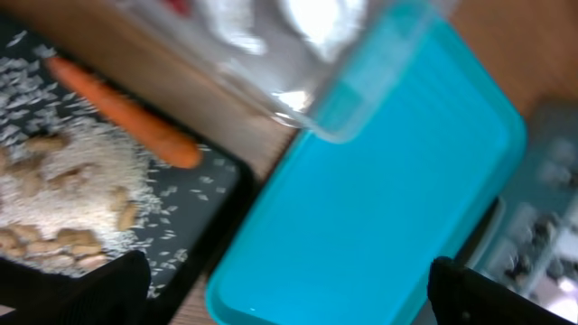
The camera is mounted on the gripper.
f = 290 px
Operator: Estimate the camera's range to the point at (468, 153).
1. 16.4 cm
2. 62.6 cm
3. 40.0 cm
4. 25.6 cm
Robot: 3.
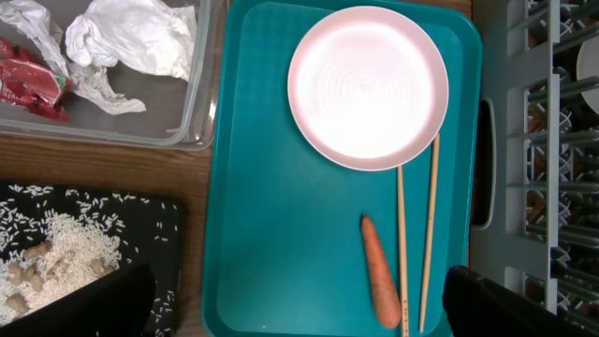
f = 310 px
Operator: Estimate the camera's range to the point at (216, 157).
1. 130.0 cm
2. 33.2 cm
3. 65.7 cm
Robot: 2.
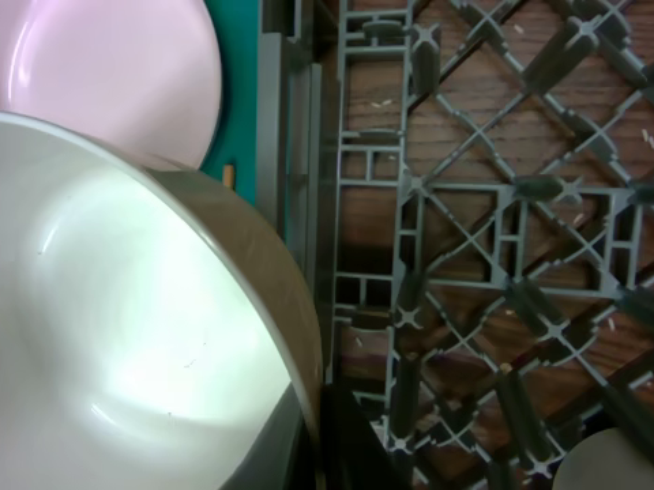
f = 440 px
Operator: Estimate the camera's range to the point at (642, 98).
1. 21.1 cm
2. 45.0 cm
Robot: 1.
